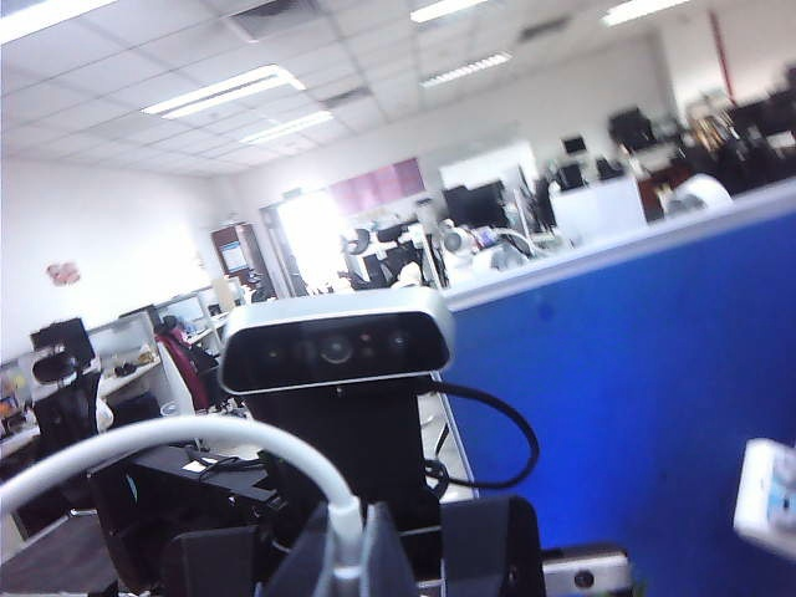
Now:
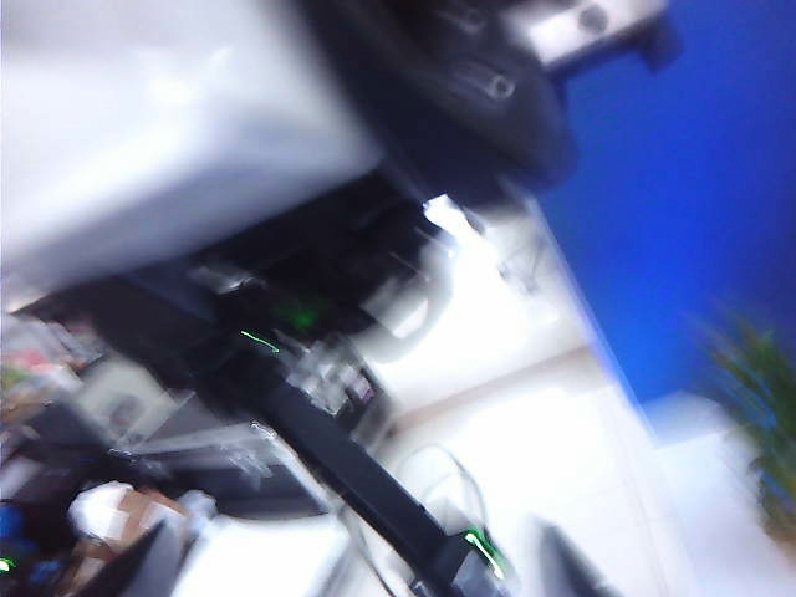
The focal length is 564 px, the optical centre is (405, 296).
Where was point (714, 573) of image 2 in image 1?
out of view
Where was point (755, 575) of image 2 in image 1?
out of view
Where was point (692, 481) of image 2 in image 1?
out of view
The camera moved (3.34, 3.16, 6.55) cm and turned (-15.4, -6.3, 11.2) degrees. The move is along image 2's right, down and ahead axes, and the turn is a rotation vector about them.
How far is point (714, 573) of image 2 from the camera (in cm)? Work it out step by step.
In image 1: out of view, so can't triangulate
Depth: about 47.2 cm
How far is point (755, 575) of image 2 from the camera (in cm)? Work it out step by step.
In image 1: out of view, so can't triangulate
Depth: about 45.5 cm
